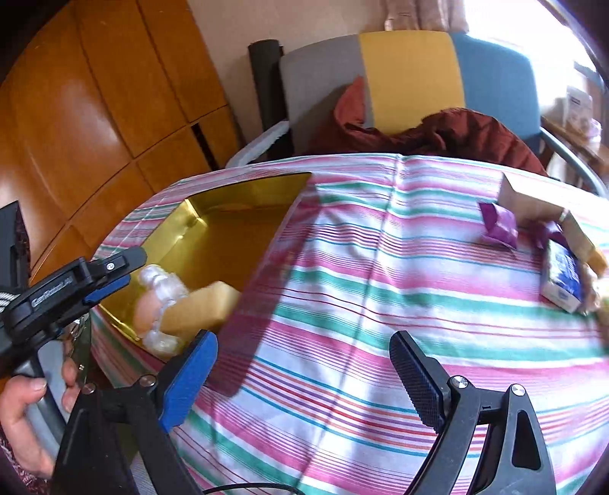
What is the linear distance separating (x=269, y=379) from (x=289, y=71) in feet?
3.618

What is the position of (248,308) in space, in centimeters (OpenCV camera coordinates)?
(-4.3, 3.4, 18.0)

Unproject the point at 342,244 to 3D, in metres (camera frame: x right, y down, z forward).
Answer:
(0.044, -0.024, 0.256)

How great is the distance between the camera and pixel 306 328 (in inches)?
7.84

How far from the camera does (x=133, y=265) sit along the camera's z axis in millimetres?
148

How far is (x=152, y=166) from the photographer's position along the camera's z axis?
0.808 meters

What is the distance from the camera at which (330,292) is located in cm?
21.6

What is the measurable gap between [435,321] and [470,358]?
4.5cm

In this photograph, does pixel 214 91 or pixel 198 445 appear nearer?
pixel 198 445

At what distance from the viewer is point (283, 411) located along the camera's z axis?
152 millimetres

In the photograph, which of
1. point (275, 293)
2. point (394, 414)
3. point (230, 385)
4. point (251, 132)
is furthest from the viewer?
point (251, 132)

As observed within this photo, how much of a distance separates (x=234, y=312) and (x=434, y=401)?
0.141 m

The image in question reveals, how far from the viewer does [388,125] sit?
29.41 inches

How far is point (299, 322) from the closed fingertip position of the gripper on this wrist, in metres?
0.077

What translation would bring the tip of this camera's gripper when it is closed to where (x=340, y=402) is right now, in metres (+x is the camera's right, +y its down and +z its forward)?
(0.026, 0.063, 0.019)

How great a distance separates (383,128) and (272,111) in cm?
54.0

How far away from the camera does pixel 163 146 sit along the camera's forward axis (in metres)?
0.836

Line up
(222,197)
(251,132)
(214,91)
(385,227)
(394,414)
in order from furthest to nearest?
(251,132)
(214,91)
(222,197)
(385,227)
(394,414)

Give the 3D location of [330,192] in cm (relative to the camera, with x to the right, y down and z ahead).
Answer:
(4.0, -10.7, 32.7)

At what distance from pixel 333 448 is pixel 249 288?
0.138 metres

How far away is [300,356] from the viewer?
0.181 metres

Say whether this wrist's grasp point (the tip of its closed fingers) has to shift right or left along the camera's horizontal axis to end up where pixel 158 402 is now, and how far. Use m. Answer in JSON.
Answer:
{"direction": "left", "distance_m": 0.050}

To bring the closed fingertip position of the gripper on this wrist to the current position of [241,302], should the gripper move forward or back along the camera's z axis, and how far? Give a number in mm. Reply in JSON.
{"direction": "forward", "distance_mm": 41}

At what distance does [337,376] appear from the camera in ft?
0.533

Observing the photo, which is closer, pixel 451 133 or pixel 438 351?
pixel 438 351

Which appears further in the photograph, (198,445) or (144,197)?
(144,197)

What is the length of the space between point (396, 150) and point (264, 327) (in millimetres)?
593
